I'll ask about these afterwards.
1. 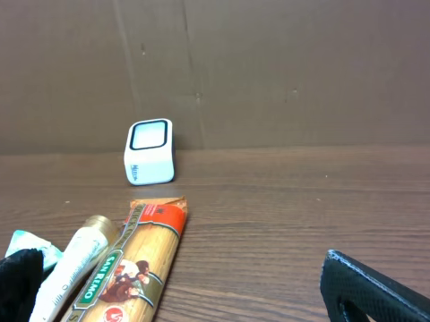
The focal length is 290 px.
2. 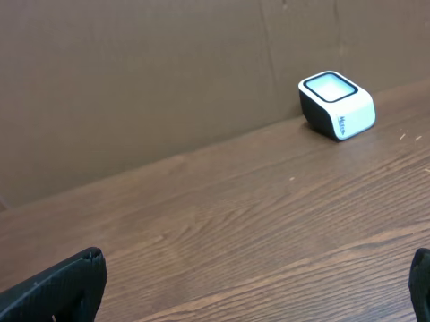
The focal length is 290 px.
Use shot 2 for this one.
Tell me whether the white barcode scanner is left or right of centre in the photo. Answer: right
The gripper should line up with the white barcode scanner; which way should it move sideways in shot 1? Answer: left
